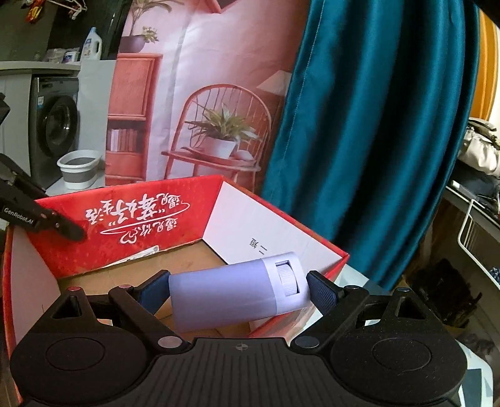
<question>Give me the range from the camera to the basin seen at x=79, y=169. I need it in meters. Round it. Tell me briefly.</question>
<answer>The basin seen at x=79, y=169 sits 1.4 m from the camera.</answer>
